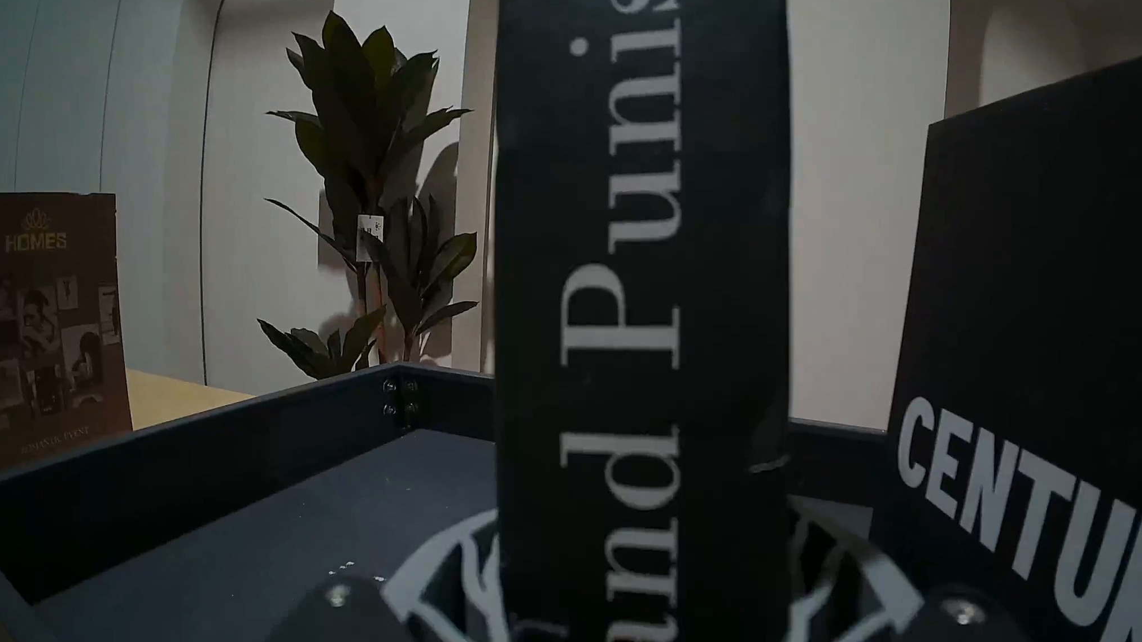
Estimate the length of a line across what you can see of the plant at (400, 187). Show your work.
Actual size ~ 72.6 cm
Opposite edges: (287, 50), (466, 267)
Apparent size = sqrt((466 - 287)**2 + (267 - 50)**2) = 281 px
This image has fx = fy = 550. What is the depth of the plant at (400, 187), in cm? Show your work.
Distance from the camera = focal length * actual size / apparent size = 550 * 72.6 / 281 = 142.1 cm
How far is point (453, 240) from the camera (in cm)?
148.9
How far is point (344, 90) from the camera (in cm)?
125.0
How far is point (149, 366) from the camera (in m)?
1.89
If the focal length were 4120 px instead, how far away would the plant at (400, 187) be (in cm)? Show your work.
Distance from the camera = focal length * actual size / apparent size = 4120 * 72.6 / 281 = 1064.5 cm
